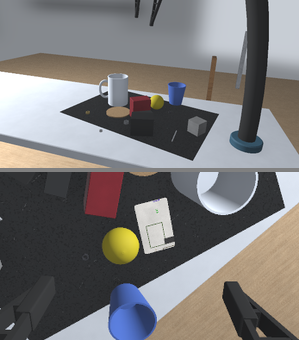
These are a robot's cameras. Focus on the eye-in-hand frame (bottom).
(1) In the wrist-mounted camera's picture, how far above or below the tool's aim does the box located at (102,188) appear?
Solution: 0.3 cm up
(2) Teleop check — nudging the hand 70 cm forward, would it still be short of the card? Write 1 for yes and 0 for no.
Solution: 0
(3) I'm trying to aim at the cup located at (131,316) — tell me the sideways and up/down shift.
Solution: 2.6 cm to the left; 22.6 cm down
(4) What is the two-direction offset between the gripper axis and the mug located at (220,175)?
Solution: 11.4 cm to the right; 0.6 cm up
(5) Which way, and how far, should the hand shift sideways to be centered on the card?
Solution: 1.4 cm to the right
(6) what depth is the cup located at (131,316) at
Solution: ~52.9 cm
